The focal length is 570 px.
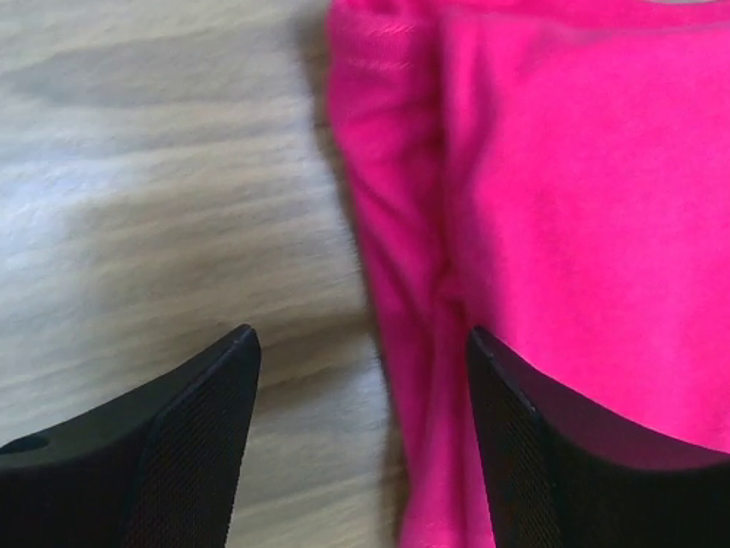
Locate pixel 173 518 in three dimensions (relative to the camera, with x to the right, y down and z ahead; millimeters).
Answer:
(-30, 39, 91)

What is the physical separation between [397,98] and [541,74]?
33mm

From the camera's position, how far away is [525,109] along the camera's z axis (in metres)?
0.12

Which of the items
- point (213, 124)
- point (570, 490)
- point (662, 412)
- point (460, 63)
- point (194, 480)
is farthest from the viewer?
point (662, 412)

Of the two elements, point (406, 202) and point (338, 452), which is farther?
point (338, 452)

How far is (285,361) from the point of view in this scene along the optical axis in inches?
6.36

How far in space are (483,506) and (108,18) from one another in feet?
0.52

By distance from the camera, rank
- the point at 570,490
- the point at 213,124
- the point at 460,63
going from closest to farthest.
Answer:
1. the point at 570,490
2. the point at 460,63
3. the point at 213,124

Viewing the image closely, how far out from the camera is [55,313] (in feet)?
0.47

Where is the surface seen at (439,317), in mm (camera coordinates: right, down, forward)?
(20, 12, 153)

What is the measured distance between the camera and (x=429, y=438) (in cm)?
16.2

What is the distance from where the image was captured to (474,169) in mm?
129

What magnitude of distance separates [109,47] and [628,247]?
0.14 metres

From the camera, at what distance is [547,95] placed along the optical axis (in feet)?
0.41

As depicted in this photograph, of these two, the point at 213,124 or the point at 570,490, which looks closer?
the point at 570,490

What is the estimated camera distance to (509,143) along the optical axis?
12.6 centimetres

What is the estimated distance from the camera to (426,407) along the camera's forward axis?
163mm

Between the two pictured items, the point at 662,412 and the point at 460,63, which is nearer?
the point at 460,63

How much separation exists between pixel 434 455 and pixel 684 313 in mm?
82

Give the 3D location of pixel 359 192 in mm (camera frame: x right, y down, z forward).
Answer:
(-1, -21, 149)

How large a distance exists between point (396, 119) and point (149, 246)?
2.74 inches

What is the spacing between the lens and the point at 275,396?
0.16 meters

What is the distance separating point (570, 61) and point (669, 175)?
0.04 meters
